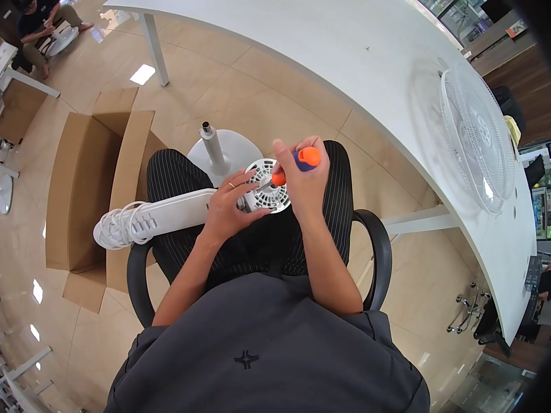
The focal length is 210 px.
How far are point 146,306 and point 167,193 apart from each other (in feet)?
0.900

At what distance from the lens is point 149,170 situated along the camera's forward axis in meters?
0.484

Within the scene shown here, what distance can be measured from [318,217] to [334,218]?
0.664 feet

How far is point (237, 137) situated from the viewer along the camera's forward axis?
3.610ft

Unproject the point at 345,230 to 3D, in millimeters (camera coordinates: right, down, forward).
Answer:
(172, 58, 499)

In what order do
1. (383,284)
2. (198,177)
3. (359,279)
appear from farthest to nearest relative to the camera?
(359,279)
(198,177)
(383,284)

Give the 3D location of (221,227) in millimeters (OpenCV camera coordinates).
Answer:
(-96, 36, 364)

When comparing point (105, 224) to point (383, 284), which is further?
point (383, 284)

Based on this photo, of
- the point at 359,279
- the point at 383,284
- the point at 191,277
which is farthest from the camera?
the point at 359,279

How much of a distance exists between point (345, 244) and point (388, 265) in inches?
5.01

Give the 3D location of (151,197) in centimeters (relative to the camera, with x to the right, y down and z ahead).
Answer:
(-30.1, -2.3, 45.5)

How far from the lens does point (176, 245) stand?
43.0 cm

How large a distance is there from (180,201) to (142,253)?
0.158 metres

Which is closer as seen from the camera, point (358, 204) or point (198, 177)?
point (198, 177)

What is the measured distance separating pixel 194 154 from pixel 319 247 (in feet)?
3.132

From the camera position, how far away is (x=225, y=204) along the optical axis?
36.1 centimetres

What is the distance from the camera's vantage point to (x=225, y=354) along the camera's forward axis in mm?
220

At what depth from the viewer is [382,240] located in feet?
1.525

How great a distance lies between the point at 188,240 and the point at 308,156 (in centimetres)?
32.4

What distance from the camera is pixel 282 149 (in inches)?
10.44

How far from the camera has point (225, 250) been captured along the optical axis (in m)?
0.503

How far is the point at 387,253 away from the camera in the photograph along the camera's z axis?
0.459 m

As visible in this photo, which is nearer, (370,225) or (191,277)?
(191,277)
